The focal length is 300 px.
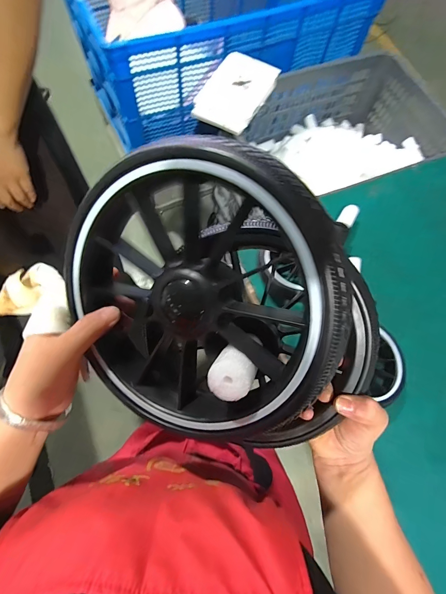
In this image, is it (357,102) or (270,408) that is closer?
(270,408)

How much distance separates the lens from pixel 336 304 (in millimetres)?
185

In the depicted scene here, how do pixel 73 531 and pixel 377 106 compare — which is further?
pixel 377 106

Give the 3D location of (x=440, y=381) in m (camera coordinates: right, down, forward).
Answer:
(0.404, 0.157, 0.561)

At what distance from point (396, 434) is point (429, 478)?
3.07 inches

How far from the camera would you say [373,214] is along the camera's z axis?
26.78 inches

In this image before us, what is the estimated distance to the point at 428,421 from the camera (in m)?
0.54

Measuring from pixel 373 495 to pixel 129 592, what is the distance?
0.24 metres

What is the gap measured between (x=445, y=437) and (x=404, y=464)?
0.288ft

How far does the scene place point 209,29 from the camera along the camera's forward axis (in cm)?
85.5

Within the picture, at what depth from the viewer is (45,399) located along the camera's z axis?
0.25 meters

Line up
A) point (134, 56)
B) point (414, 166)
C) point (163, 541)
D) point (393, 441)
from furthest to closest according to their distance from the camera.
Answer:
point (134, 56) → point (414, 166) → point (393, 441) → point (163, 541)

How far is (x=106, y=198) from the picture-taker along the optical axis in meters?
0.23

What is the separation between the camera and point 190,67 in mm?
926

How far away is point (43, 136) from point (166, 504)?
690 mm

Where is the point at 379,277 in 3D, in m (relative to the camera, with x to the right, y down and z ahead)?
(0.331, -0.042, 0.639)

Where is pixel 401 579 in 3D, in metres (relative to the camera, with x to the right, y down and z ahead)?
(0.166, 0.262, 0.280)

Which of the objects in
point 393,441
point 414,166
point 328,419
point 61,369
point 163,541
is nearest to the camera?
point 163,541

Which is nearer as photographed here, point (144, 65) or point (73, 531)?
point (73, 531)

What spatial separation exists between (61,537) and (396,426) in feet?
1.83

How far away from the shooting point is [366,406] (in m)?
0.27

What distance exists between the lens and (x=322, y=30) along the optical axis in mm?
976

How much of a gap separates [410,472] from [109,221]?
2.060 ft
